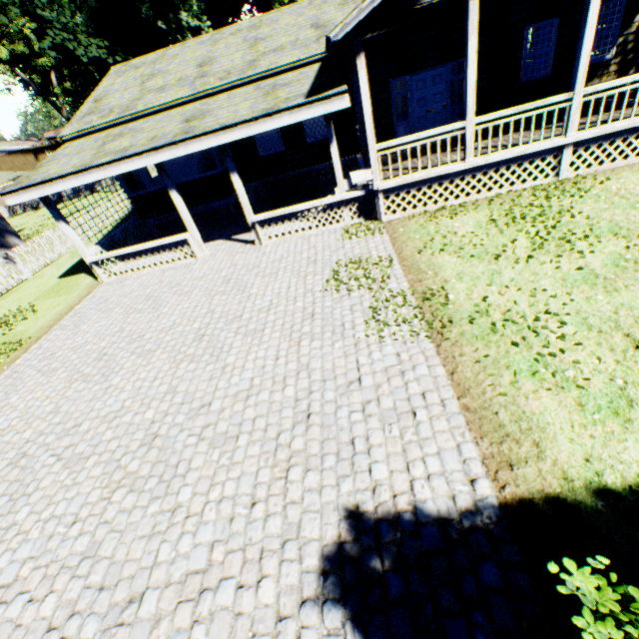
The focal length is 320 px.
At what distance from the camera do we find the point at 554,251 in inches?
251

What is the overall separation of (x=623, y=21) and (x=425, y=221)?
10.3 m

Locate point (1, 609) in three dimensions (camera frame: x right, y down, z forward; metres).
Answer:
(-3.54, 3.23, 3.56)

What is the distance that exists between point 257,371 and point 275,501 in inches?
91.8

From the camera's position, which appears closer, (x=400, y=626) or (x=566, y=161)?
(x=400, y=626)

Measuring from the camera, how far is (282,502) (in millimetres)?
3738

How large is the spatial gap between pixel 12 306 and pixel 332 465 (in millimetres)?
14326

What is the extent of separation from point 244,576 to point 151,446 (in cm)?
254

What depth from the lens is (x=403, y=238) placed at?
8.47 metres

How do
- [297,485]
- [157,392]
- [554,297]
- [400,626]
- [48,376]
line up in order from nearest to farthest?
[400,626] < [297,485] < [554,297] < [157,392] < [48,376]

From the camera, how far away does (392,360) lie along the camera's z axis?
509 cm

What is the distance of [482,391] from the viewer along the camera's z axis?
4.25 m

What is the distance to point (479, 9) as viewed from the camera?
9672 mm

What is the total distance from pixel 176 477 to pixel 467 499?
3.65 metres

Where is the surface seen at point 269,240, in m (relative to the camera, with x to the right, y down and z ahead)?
(-1.66, -2.62, 10.55)

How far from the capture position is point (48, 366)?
25.0 ft

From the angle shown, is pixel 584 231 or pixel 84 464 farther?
pixel 584 231

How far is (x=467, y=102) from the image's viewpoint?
25.8 ft

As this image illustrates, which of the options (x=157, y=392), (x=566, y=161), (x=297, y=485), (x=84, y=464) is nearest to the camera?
(x=297, y=485)

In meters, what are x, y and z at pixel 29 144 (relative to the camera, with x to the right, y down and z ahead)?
(-46.16, -27.88, 50.84)

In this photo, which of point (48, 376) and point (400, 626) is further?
point (48, 376)

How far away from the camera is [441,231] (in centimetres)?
826

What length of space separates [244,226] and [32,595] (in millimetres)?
11486
